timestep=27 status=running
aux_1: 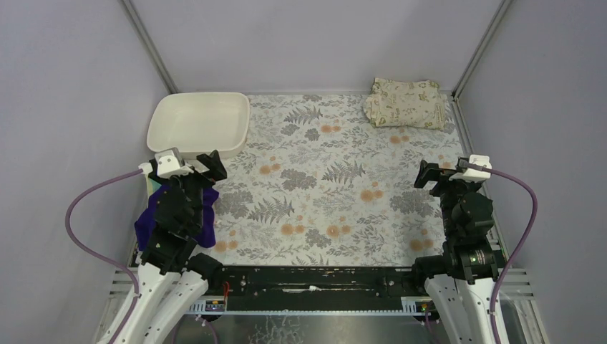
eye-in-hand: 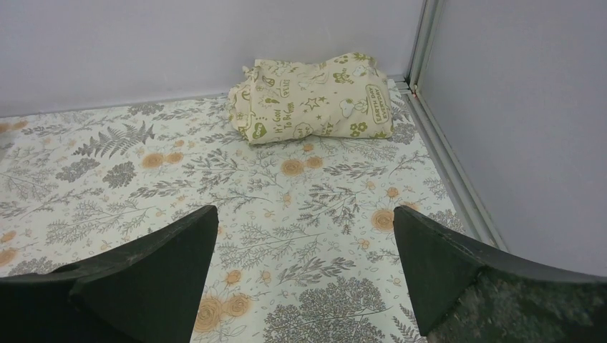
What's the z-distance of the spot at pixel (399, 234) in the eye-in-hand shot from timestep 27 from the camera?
About 14.1 centimetres.
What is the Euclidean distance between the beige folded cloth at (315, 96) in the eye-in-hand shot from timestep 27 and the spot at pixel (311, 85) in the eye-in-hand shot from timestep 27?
approx 3.8 centimetres
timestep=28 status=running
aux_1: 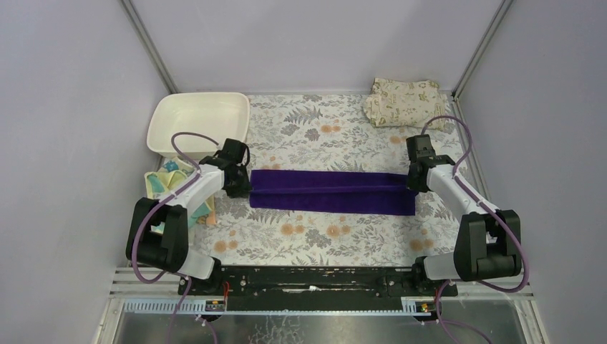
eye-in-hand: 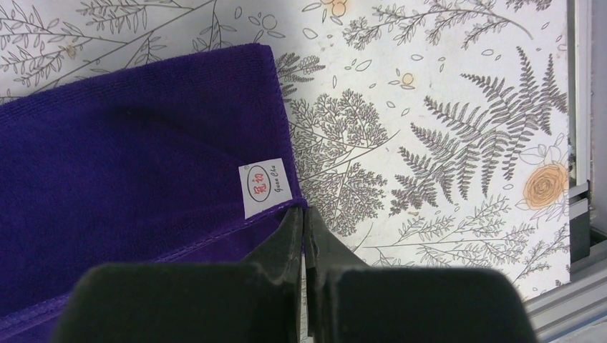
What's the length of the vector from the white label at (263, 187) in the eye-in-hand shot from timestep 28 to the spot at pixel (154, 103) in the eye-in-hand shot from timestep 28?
Just about 7.9 centimetres.
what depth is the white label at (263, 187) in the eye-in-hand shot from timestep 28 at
16.1 centimetres from the camera.
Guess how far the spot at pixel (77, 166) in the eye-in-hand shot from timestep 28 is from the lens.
The depth is 17.6 centimetres.
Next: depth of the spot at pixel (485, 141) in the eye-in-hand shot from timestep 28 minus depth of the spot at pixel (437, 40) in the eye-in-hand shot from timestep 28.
Around 3.3 centimetres deeper.
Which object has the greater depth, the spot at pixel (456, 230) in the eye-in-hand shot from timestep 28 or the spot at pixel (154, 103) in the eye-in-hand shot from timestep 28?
The spot at pixel (456, 230) in the eye-in-hand shot from timestep 28.
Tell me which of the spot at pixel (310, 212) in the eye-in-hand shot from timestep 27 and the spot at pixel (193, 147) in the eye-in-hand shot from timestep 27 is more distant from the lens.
The spot at pixel (193, 147) in the eye-in-hand shot from timestep 27, it's more distant.
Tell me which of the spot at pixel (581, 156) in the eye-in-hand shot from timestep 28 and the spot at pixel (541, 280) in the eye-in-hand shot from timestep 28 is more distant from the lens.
The spot at pixel (541, 280) in the eye-in-hand shot from timestep 28, it's more distant.
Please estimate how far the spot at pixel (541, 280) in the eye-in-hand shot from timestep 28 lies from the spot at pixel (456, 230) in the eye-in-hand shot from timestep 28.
They're about 12.6 centimetres apart.
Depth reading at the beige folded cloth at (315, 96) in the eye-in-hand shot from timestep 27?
55.0 centimetres, roughly.
